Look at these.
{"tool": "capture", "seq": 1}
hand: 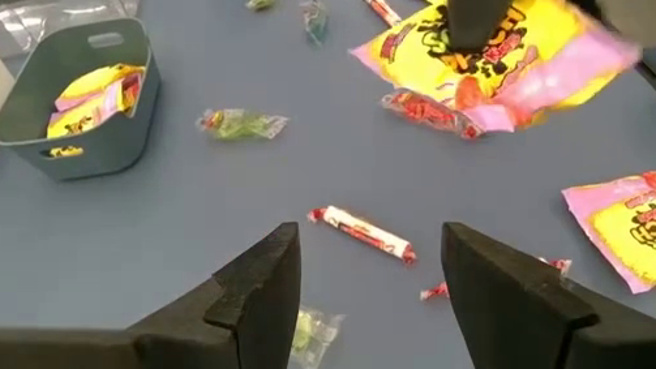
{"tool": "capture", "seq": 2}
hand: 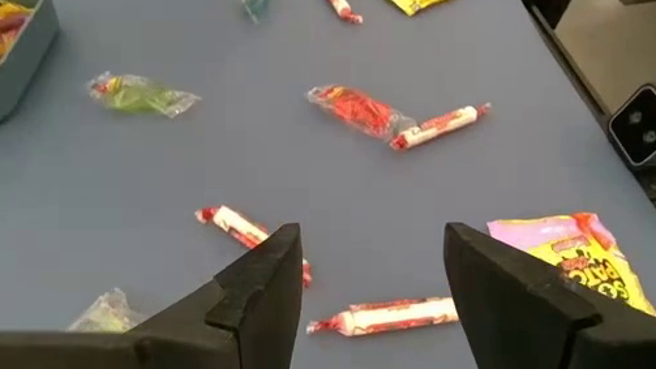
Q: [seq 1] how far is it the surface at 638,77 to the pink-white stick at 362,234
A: 28.0 centimetres
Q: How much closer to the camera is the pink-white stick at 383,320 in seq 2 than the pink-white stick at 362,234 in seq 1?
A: 7.0 centimetres
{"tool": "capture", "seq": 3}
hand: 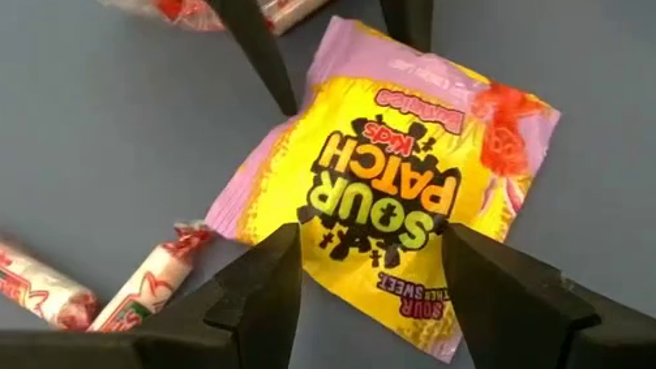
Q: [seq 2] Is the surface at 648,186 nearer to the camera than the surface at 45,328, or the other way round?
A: the surface at 45,328
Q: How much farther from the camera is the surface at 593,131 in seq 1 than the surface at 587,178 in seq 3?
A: 20.9 centimetres
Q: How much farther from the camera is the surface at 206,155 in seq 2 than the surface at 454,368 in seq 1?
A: 4.9 centimetres
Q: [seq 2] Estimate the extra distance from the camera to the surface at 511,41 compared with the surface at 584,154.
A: 7.6 centimetres
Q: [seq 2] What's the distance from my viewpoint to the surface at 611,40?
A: 182.6 centimetres
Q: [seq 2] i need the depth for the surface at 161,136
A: 29.5 centimetres
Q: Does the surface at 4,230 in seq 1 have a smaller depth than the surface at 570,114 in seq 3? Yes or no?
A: no
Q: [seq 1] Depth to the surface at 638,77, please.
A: 35.3 centimetres
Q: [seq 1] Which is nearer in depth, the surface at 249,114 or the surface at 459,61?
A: the surface at 459,61
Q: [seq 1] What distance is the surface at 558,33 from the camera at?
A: 14.2 centimetres
